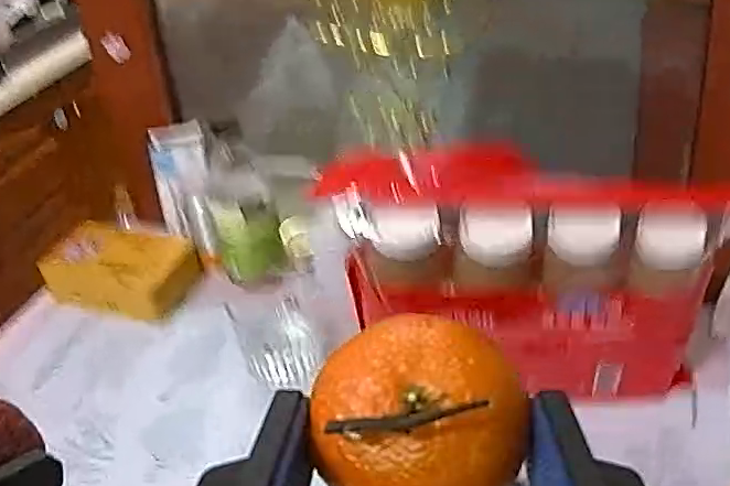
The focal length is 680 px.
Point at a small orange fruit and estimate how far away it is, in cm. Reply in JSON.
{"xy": [437, 475], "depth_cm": 10.4}
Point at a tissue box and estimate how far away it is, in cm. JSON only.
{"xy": [118, 271], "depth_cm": 71.4}
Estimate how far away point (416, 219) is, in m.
0.498
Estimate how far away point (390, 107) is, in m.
0.713
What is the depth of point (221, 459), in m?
0.551
